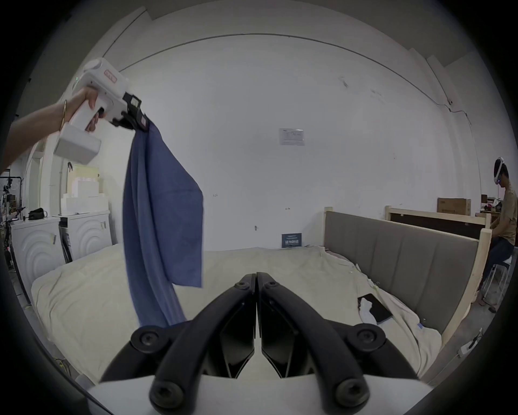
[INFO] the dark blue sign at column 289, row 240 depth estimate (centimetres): 128.0
